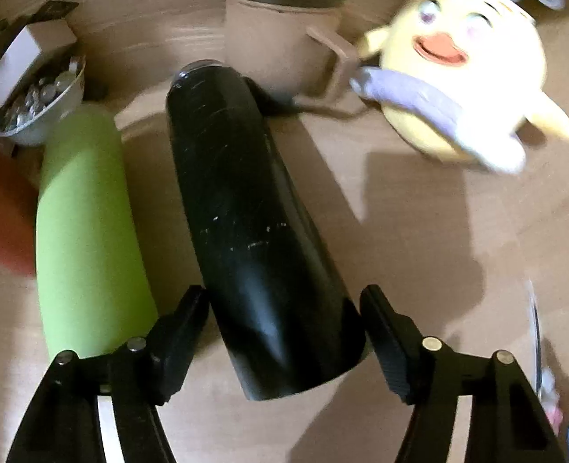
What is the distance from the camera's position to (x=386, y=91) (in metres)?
0.176

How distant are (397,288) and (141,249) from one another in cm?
17.5

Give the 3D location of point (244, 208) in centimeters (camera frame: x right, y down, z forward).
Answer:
(-1.5, -0.9, 10.2)

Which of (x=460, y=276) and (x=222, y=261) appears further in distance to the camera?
(x=460, y=276)

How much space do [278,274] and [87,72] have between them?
0.292 m

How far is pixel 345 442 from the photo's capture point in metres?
0.126

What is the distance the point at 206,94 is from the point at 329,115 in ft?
0.470

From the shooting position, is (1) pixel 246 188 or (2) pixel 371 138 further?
(2) pixel 371 138

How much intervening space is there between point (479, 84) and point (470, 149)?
5.1 centimetres

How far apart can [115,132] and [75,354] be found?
143mm

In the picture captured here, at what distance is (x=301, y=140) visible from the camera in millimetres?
218

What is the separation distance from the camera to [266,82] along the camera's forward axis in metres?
0.186

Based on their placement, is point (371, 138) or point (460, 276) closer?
point (460, 276)

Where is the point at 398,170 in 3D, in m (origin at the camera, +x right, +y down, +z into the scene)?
(0.102, -0.054, 0.221)

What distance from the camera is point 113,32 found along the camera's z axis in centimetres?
16.8

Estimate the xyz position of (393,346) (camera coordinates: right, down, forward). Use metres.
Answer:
(0.035, 0.037, 0.077)

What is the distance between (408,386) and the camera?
0.063 m

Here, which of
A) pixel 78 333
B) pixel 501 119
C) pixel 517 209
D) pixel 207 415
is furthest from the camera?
pixel 517 209

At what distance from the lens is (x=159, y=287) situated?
15.2cm

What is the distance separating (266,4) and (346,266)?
0.597ft

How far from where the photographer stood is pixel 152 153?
19.2 cm

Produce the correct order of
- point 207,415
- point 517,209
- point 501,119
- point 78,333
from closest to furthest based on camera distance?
point 78,333, point 207,415, point 501,119, point 517,209

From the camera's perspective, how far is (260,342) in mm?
89
